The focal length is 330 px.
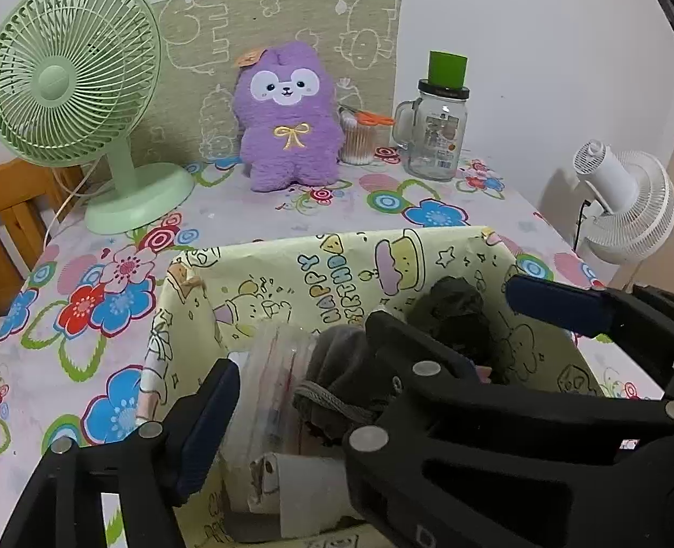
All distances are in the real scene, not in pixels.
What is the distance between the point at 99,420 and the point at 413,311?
24.3cm

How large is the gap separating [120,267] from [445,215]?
1.252 ft

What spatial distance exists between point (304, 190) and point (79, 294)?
0.303 metres

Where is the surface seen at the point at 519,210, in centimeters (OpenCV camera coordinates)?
(25.9, -9.1, 41.4)

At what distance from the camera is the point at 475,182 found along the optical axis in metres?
0.468

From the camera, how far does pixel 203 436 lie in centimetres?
7.8

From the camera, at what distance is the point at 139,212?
0.361m

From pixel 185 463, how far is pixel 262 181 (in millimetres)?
383

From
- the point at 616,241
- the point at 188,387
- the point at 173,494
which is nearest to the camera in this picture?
the point at 173,494

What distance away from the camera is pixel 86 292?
277mm

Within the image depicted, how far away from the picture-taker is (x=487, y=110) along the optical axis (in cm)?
53.7

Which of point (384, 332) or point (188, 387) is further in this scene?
point (188, 387)

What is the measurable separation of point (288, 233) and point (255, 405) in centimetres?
22.5

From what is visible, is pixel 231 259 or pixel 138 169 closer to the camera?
pixel 231 259

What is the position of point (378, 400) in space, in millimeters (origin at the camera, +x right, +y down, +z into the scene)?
(18, 55, 137)

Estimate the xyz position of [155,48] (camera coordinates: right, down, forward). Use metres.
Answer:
(-0.176, -0.222, 0.231)

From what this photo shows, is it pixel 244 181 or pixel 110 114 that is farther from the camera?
pixel 244 181

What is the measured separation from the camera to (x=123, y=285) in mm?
286

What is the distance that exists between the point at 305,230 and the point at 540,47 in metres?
0.603

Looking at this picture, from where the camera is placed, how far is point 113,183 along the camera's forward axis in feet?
1.327

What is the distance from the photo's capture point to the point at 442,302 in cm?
17.5

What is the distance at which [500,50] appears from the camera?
0.453 meters

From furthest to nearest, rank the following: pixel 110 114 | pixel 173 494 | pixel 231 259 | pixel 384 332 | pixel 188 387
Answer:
pixel 110 114
pixel 231 259
pixel 188 387
pixel 384 332
pixel 173 494
